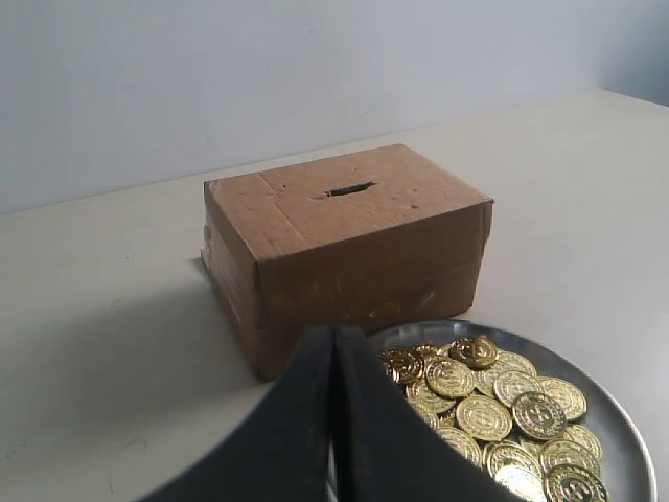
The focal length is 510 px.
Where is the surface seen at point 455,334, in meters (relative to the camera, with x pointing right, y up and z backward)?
(0.095, -0.083, -0.401)

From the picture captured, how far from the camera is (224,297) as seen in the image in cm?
41.5

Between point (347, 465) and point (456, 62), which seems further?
point (456, 62)

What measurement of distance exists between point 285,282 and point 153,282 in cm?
19.4

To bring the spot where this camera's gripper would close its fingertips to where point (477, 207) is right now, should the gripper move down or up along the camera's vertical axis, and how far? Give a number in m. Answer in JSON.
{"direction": "up", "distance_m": 0.047}

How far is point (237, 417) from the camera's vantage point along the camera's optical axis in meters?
0.345

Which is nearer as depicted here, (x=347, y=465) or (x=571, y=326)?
(x=347, y=465)

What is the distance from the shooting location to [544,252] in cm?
51.2

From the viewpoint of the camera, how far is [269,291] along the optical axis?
33.0 centimetres

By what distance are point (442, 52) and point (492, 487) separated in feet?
2.558

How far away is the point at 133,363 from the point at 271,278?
143 mm

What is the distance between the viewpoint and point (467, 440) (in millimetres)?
321

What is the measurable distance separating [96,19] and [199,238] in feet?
0.830

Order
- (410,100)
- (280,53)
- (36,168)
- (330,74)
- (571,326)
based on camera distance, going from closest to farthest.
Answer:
(571,326), (36,168), (280,53), (330,74), (410,100)

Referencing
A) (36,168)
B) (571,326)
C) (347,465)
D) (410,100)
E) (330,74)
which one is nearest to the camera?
(347,465)

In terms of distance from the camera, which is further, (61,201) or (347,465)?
(61,201)

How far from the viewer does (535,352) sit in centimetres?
38.2

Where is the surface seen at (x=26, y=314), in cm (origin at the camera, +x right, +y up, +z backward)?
(-25.8, -7.3, -43.8)

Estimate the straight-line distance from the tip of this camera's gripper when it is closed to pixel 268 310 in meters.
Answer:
0.222

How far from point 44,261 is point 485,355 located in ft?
1.362

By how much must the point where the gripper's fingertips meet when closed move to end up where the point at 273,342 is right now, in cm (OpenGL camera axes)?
(-4.2, -4.7, -23.3)

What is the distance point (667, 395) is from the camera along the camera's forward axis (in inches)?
14.13

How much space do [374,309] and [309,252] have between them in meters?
0.083

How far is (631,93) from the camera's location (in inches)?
40.95

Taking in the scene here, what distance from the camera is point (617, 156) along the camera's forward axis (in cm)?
71.4

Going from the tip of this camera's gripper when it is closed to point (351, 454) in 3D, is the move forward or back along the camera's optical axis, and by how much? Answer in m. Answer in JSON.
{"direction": "back", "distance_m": 0.046}

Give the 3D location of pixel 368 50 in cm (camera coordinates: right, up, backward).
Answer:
(4.9, 24.4, -71.1)
